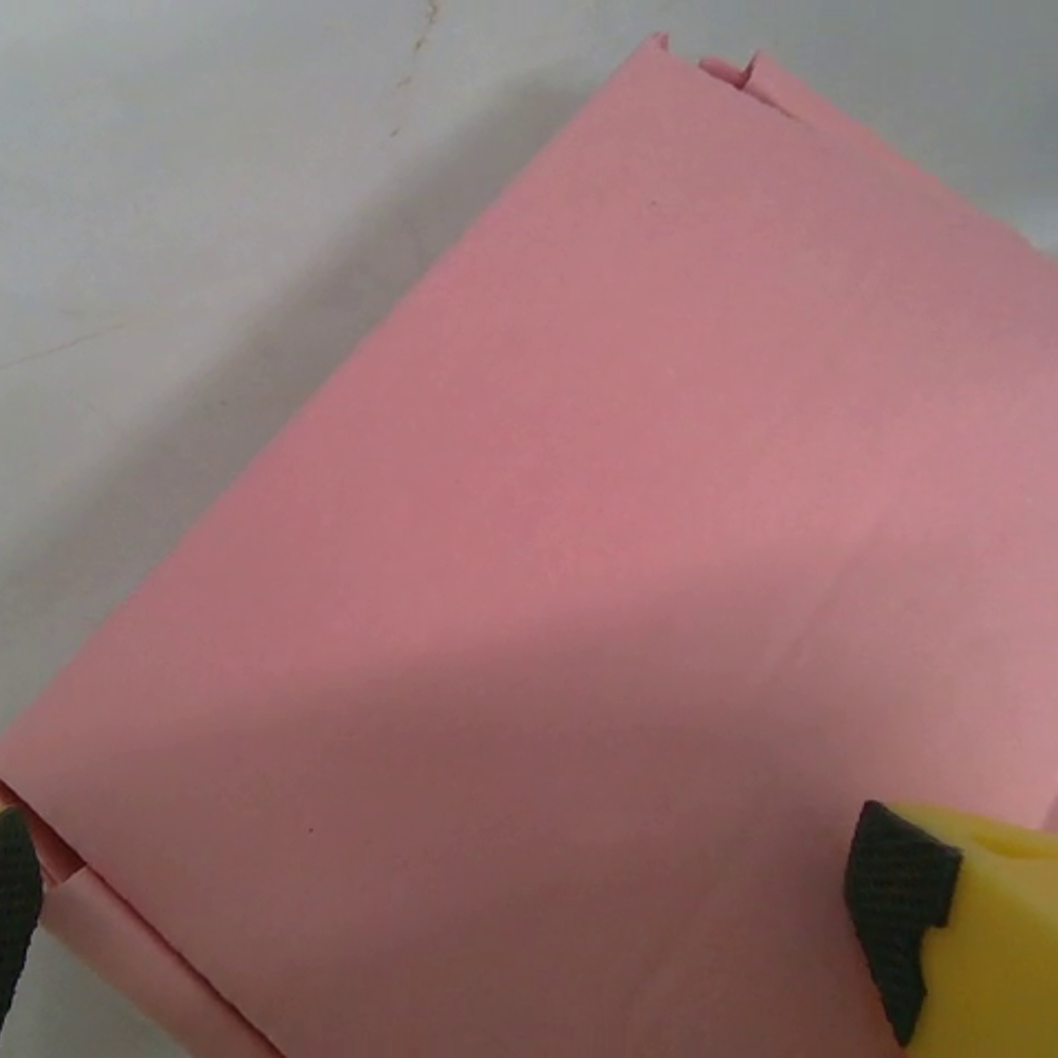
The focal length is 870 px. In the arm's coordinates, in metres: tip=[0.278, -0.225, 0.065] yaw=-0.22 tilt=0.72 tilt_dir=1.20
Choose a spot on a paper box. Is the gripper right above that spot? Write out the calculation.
Paper box: at (605, 549)
Going straight down, the gripper lands at: (435, 845)
Error right in the image ~ 0.022 m
Error up in the image ~ 0.035 m
Image right, in the arm's axes = (cos(yaw), sin(yaw)) = (cos(-0.22), sin(-0.22)) = (0.976, -0.218)
Image up, in the arm's axes = (-sin(yaw), cos(yaw)) = (0.218, 0.976)
Move = error right * image right + error up * image up = 0.022 * (0.976, -0.218) + 0.035 * (0.218, 0.976) = (0.029, 0.029) m
Goal = tip + move = (0.278, -0.225) + (0.029, 0.029) = (0.307, -0.196) m
Distance to move = sqrt(0.029**2 + 0.029**2) = 0.041 m
Lined up (within 0.02 m)? 0.041 >= 0.02, so no
